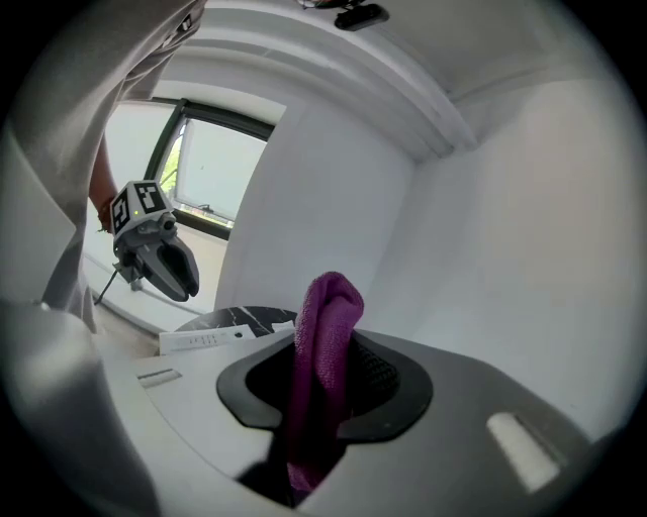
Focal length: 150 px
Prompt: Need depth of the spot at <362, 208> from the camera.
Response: 99.1 cm

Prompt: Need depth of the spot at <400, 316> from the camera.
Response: 82.4 cm

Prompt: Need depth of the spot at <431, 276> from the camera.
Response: 72.7 cm

